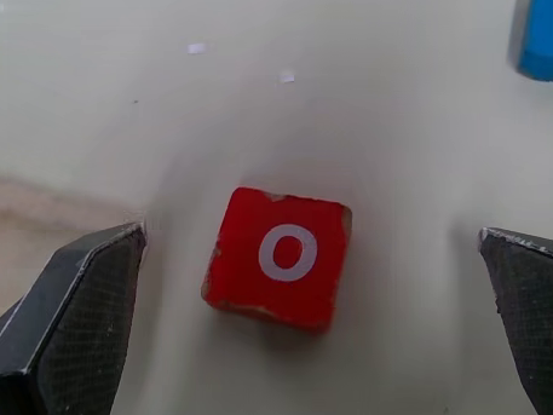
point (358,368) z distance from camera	0.101 m
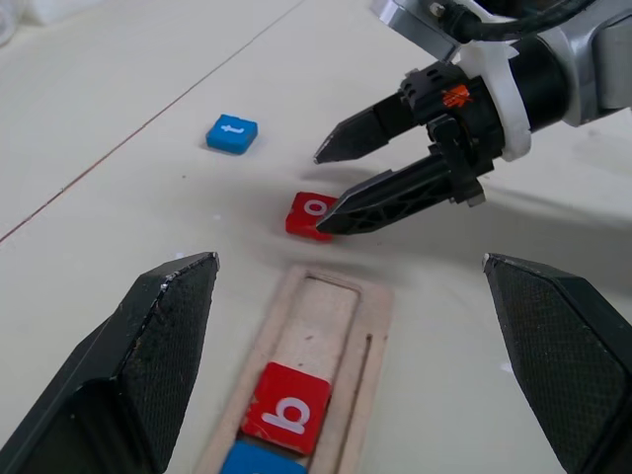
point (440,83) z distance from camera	0.188 m
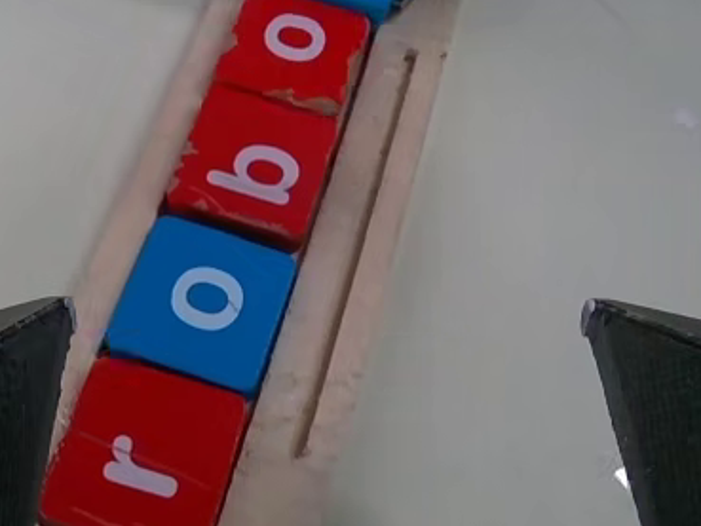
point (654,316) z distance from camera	0.094 m
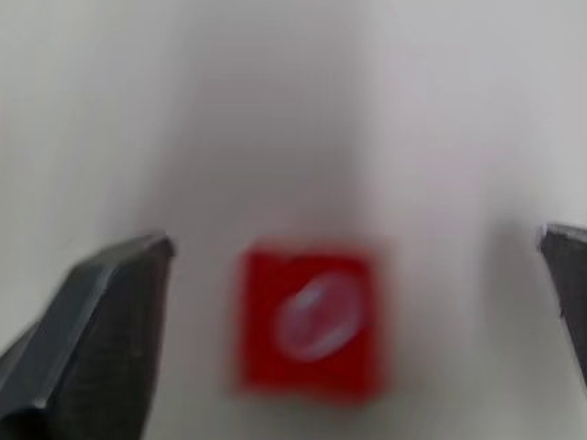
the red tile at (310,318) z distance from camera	0.107 m
